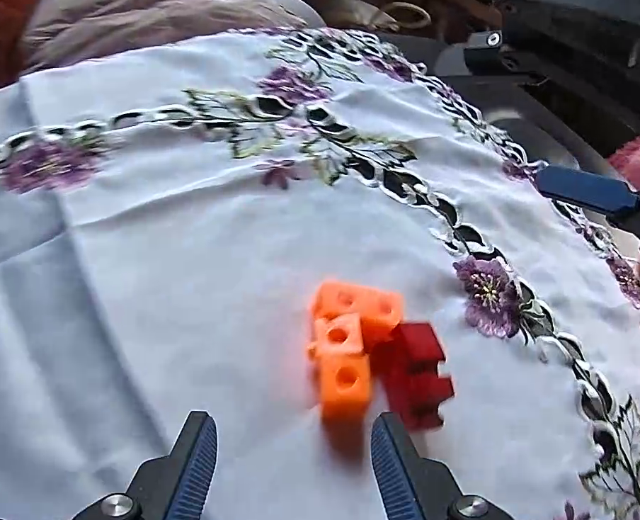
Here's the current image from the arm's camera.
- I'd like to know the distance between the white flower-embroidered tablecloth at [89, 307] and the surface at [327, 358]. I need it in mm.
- I'd say 108 mm.
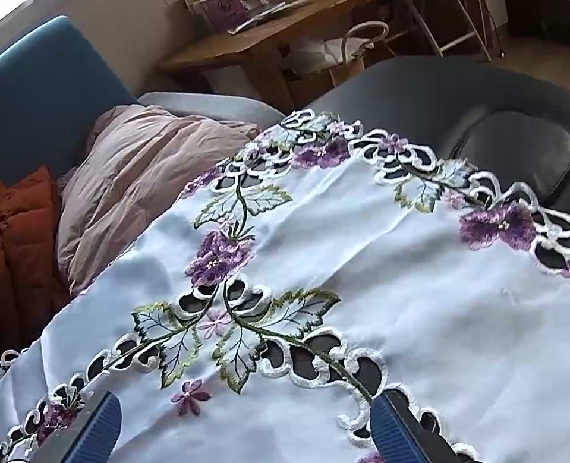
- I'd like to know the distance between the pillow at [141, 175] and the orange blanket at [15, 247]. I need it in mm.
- I'd say 257 mm.
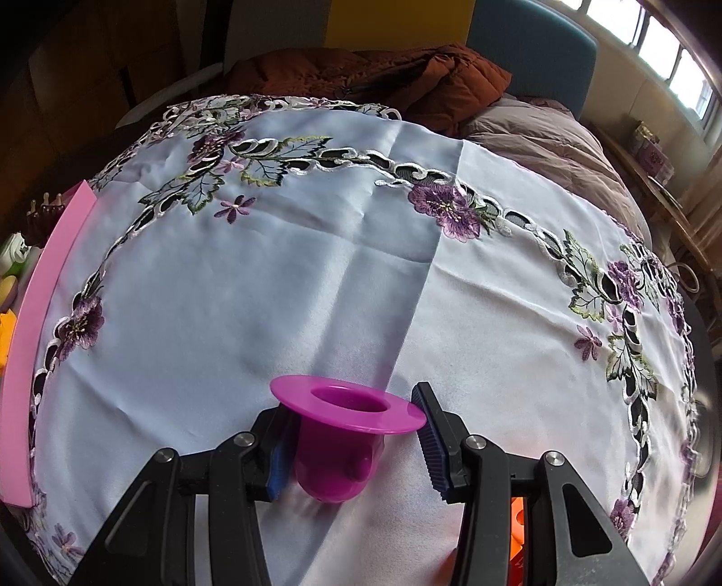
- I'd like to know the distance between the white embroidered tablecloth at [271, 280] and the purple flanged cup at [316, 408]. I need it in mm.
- I'd say 87 mm.
